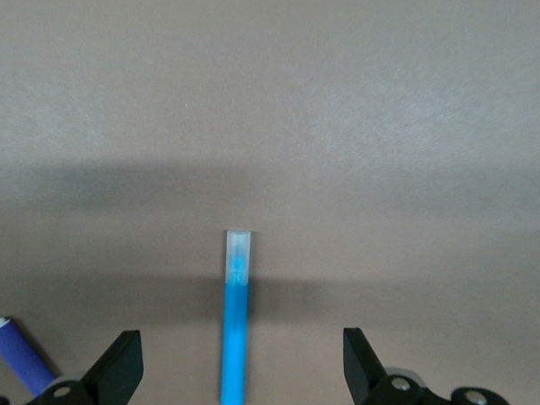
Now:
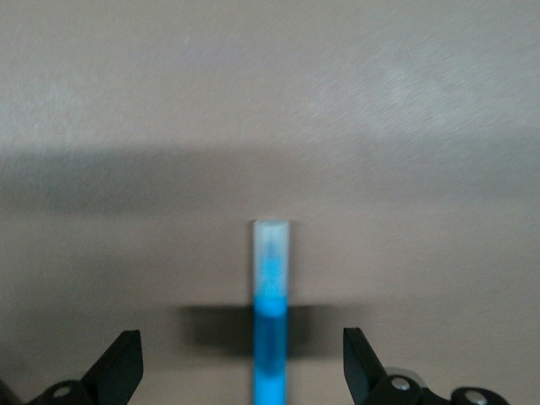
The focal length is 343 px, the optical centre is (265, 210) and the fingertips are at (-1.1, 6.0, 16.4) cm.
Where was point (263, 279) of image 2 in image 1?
[231, 271]
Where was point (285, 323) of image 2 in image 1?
[247, 302]
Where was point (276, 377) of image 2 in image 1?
[240, 339]
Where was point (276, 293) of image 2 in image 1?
[240, 281]
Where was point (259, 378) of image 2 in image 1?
[227, 338]
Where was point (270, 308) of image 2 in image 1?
[236, 291]
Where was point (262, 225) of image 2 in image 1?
[232, 233]
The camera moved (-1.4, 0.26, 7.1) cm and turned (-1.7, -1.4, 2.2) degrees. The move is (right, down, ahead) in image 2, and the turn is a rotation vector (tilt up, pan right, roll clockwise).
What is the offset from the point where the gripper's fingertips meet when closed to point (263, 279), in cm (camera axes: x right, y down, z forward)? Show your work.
In image 1: (231, 271)
Lens distortion: small
Corrected for the turn = (231, 271) rotated by (1.7, 1.4, -2.2) degrees = (242, 262)
Parallax in x = 242 - 263 = -21 px
Pixels from centre = 242 - 265 = -23 px
Depth = (focal length · move right - pixels from centre · move ahead) / parallax = (343 · (-1.4) - (-23) · 7.1) / (-21) = (-480.2 - (-163.3)) / (-21) = -316.9 / (-21) = 15.1 cm
Right of the camera = (x - centre x) · depth / focal length = (263 - 265) · 15.1 / 343 = -0.1 cm
Down from the camera = (y - centre y) · depth / focal length = (279 - 210) · 15.1 / 343 = 3.0 cm
From the fingertips = (right, down, depth) - fingertips = (-0.1, 3.0, 15.1) - (-1.1, 6.0, 16.4) = (1.0, -3.0, -1.3) cm
Would closing now pinch that exact spot? no
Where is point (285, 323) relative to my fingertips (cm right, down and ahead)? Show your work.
In image 1: (247, 302)
Lens distortion: small
Corrected for the turn = (247, 302) rotated by (1.7, 1.4, -2.2) degrees = (259, 292)
Parallax in y = 292 - 323 = -31 px
Pixels from centre = 292 - 210 = 82 px
Depth = (focal length · move down - pixels from centre · move ahead) / parallax = (343 · 0.26 - 82 · 7.1) / (-31) = (89.18 - 582.2) / (-31) = -493.02 / (-31) = 15.9 cm
Right of the camera = (x - centre x) · depth / focal length = (285 - 265) · 15.9 / 343 = 0.9 cm
Down from the camera = (y - centre y) · depth / focal length = (323 - 210) · 15.9 / 343 = 5.2 cm
From the fingertips = (right, down, depth) - fingertips = (0.9, 5.2, 15.9) - (-1.1, 6.0, 16.4) = (2.0, -0.8, -0.5) cm
Would closing now pinch that exact spot? maybe
